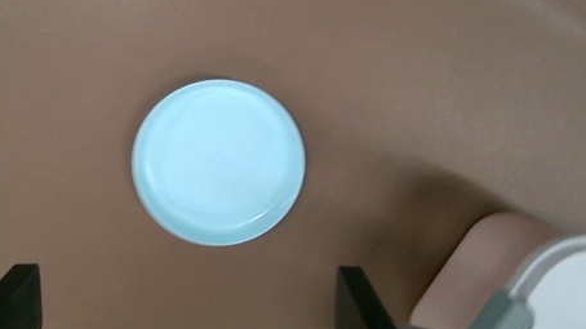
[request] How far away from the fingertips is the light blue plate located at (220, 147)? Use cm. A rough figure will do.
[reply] 39cm
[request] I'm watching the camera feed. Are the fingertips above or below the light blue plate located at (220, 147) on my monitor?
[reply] below
